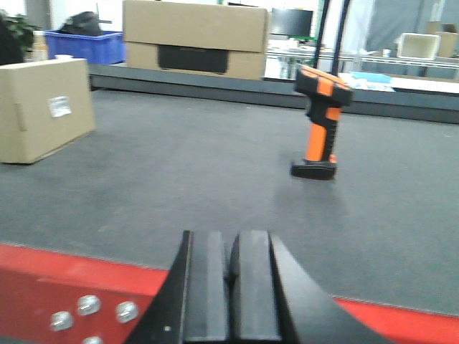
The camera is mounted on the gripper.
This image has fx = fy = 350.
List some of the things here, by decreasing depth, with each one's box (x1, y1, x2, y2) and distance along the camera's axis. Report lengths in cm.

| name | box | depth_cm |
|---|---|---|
| blue plastic crate | [44, 30, 126, 64] | 203.4 |
| cardboard box | [123, 0, 269, 79] | 115.2 |
| cardboard box | [0, 59, 95, 163] | 61.5 |
| orange black cordless drill | [290, 0, 352, 180] | 53.7 |

